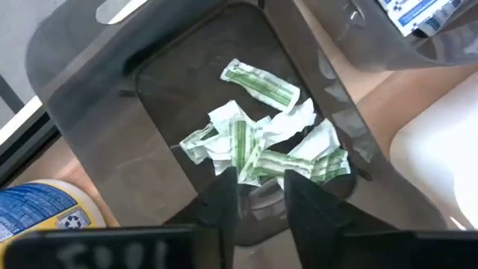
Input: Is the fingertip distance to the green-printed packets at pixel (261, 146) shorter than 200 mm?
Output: yes
